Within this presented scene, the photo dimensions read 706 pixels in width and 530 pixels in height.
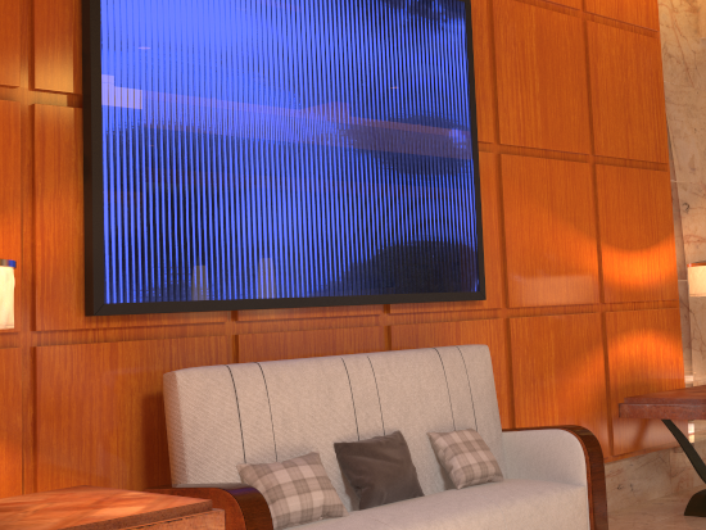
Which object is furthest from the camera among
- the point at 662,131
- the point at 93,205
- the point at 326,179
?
the point at 662,131

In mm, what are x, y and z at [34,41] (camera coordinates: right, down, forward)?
(-1060, -749, 3887)

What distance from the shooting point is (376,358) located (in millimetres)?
4515

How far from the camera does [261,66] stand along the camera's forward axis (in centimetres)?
446

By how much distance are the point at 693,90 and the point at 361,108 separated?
2983 mm

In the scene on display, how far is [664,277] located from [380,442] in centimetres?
275

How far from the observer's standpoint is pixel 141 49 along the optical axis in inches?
161

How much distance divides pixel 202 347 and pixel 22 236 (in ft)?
2.55

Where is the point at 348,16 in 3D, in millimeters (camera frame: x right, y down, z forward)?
(-21, -1055, 4791)

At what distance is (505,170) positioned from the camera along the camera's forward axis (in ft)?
18.1

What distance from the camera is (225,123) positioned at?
4.33 meters

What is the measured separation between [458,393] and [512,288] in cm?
92

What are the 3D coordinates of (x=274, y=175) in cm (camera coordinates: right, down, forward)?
(-30, -35, 447)

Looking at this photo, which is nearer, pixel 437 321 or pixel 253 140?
pixel 253 140

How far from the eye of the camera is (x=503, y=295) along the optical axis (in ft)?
18.0

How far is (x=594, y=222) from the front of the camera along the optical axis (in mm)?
6029

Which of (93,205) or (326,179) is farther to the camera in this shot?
(326,179)

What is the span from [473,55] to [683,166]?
2.07m

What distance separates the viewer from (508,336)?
5.46 meters

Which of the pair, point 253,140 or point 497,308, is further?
point 497,308

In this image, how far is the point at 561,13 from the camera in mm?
5918

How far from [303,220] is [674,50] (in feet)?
10.8

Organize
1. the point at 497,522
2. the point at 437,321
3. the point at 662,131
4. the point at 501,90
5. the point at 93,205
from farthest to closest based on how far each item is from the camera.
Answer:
the point at 662,131
the point at 501,90
the point at 437,321
the point at 497,522
the point at 93,205
